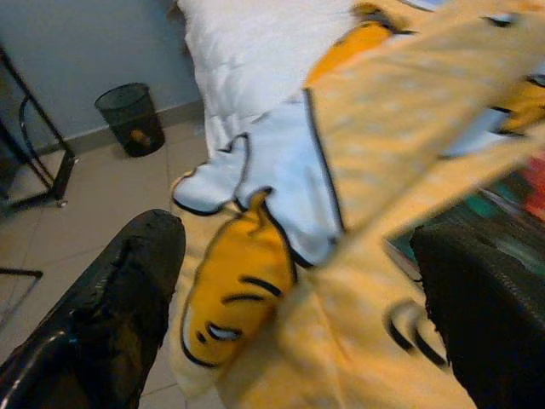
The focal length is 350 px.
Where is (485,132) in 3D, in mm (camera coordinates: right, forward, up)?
(195, 316, 64)

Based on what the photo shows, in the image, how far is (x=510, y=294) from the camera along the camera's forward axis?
0.063 m

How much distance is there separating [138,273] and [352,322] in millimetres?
199

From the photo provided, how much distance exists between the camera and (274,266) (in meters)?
0.267

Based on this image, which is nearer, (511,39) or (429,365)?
(429,365)

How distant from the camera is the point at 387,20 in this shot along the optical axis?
44.2cm

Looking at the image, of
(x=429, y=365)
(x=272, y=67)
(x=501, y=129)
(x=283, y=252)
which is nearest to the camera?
(x=429, y=365)

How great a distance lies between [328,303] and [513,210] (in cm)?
14.5

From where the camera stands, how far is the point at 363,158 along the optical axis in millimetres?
292

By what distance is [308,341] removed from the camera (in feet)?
0.834

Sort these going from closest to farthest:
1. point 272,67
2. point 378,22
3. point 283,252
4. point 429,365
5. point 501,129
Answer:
point 429,365 → point 283,252 → point 501,129 → point 378,22 → point 272,67

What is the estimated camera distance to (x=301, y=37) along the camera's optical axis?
64.8 centimetres

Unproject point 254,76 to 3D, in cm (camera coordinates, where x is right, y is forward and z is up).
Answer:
(-3.1, 57.8, 21.0)

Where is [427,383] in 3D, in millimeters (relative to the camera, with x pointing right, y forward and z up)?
(87, 194, -102)

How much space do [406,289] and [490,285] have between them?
178 mm

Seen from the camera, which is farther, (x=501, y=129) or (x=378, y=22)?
(x=378, y=22)

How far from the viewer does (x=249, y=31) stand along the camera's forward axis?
0.742m

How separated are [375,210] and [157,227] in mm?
219

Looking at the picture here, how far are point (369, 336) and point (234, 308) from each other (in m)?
0.106

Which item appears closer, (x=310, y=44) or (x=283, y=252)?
(x=283, y=252)

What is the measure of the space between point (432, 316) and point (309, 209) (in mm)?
188

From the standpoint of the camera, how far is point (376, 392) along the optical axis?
0.205m

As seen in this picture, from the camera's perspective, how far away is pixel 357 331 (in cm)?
23.4
